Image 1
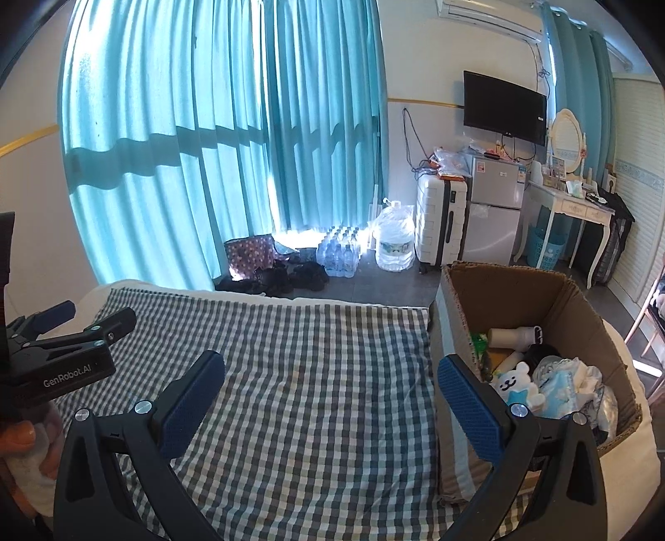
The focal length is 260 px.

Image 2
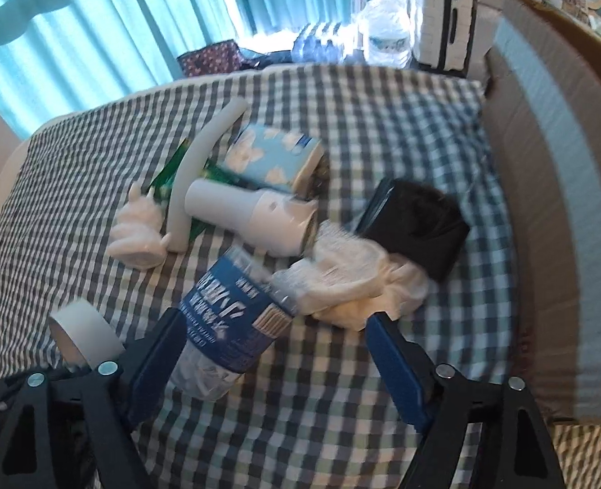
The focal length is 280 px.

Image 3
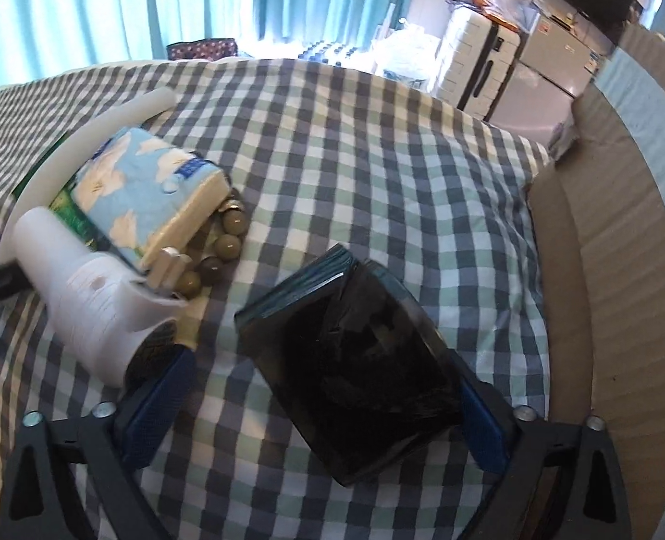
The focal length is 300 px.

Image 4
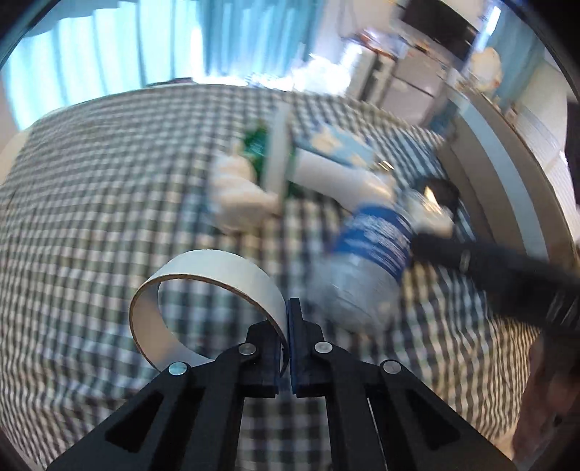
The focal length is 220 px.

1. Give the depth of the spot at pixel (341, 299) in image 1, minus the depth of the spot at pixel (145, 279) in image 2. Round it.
128 cm
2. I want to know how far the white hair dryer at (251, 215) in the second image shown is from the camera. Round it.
19 cm
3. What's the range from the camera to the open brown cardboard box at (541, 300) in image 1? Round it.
30 cm
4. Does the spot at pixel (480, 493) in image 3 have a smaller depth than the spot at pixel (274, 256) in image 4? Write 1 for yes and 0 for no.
1
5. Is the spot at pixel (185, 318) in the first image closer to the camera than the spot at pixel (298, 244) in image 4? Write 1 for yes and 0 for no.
0
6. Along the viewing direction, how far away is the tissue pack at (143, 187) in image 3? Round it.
10 cm
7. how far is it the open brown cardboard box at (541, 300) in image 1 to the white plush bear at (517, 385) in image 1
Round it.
20 cm
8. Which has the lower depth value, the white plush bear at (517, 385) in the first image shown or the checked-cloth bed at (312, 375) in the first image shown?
the white plush bear
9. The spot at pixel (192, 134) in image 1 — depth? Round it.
101 cm
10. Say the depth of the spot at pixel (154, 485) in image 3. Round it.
8 cm
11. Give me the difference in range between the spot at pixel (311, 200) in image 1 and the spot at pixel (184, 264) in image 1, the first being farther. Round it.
96 cm
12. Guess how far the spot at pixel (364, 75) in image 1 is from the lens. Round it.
142 cm
